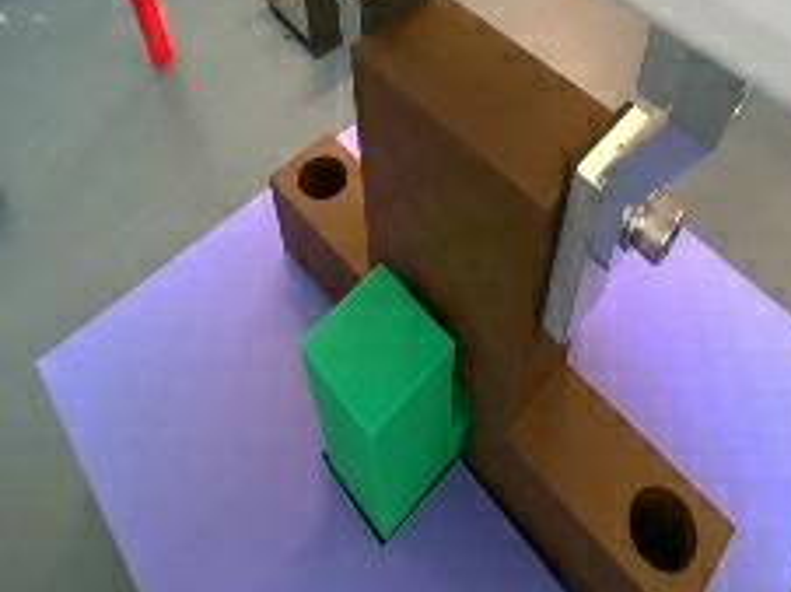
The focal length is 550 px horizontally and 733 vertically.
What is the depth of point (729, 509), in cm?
18.5
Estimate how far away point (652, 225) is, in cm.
11.0
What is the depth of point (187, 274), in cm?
22.7
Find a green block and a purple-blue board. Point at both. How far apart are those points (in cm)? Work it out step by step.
Green block: pixel (379, 387), depth ≈ 14.4 cm
Purple-blue board: pixel (211, 464), depth ≈ 19.0 cm
Offset across the image ≈ 6.8 cm
Depth offset = 19.0 − 14.4 = 4.6 cm
Straight-line distance = √(offset across the image² + depth offset²) = √(6.8² + 4.6²) = 8.2 cm
